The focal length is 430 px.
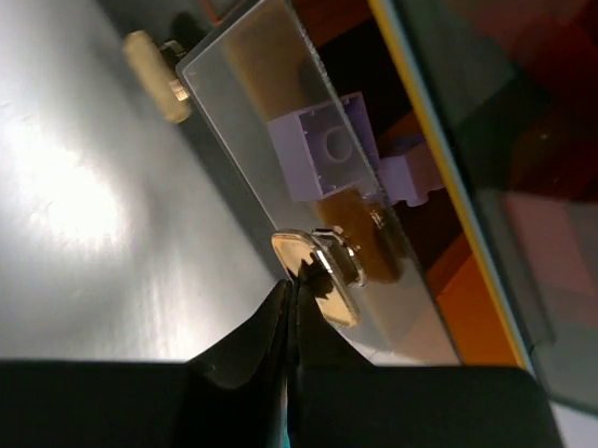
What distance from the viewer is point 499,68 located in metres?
0.096

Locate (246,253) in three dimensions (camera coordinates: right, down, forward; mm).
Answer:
(-31, 18, 256)

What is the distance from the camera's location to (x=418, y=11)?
0.099 meters

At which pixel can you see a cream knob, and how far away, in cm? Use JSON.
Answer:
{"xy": [316, 271], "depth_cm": 14.9}

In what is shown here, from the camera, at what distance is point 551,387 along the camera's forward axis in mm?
142

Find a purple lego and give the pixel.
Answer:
[326,149]

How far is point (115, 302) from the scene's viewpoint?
214mm

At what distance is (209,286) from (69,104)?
11.5cm

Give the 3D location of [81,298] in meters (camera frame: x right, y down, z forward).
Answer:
(-0.105, 0.036, 0.205)

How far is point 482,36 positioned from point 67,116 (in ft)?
0.604

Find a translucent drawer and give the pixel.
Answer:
(247, 140)

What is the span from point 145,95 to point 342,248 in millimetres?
141

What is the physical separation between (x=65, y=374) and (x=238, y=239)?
0.723 ft

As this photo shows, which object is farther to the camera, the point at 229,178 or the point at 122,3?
the point at 229,178

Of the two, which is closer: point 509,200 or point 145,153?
point 509,200

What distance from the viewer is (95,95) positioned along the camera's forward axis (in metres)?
0.209

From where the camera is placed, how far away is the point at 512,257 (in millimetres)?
123

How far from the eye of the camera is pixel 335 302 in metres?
0.149

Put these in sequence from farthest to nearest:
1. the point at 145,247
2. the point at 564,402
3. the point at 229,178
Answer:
the point at 229,178 > the point at 145,247 > the point at 564,402

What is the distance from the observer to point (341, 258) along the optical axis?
149 millimetres
